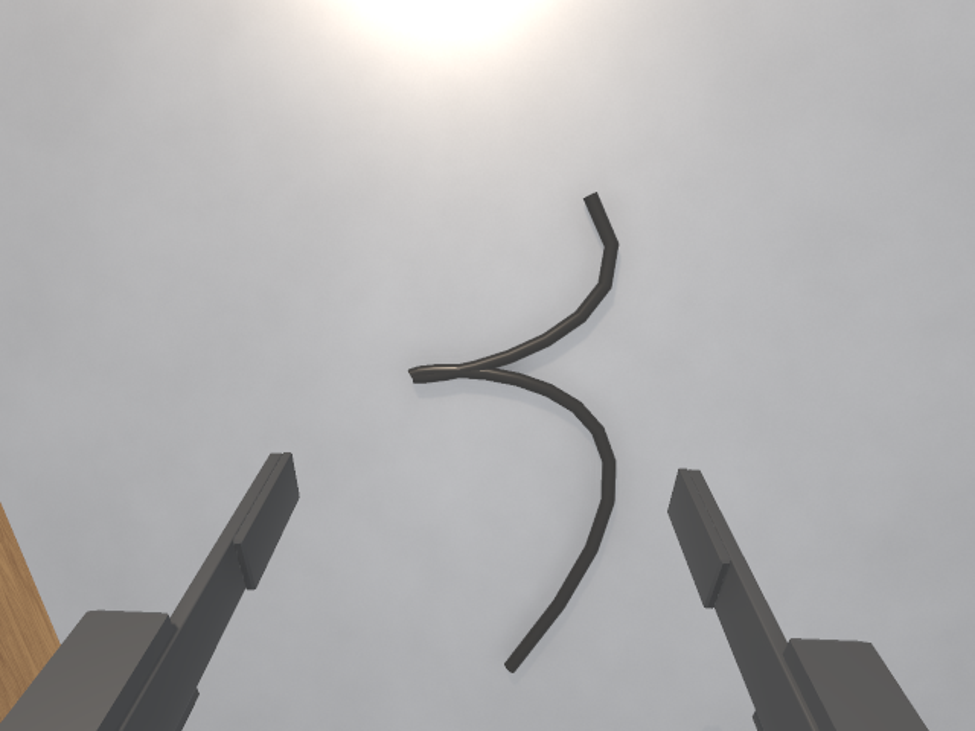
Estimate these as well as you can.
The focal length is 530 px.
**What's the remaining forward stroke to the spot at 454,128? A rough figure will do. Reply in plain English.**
10 centimeters forward.

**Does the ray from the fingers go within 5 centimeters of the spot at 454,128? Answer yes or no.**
No.

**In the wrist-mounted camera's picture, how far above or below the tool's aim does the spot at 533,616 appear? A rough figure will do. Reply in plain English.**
Offset is 10 centimeters down.

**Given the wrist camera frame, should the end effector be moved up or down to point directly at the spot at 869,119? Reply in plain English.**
It's up.

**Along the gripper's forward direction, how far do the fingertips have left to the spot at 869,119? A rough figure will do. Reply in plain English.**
Roughly 10 centimeters.

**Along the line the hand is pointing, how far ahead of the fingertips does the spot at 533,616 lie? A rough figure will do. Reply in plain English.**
That'd be 4 centimeters.

